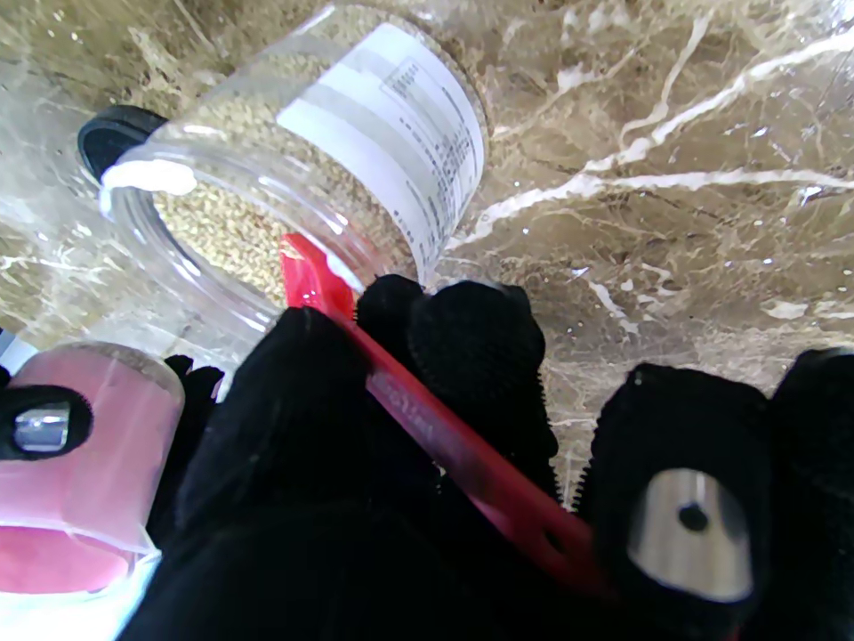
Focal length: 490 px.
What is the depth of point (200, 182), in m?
0.12
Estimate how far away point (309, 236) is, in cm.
11.6
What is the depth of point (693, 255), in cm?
19.8
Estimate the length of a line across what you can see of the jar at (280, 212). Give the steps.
Real size ≈ 12.3 cm
Edge pixels: (174, 292), (465, 74)
Apparent size = √((465 − 174)² + (292 − 74)²) = 364 px
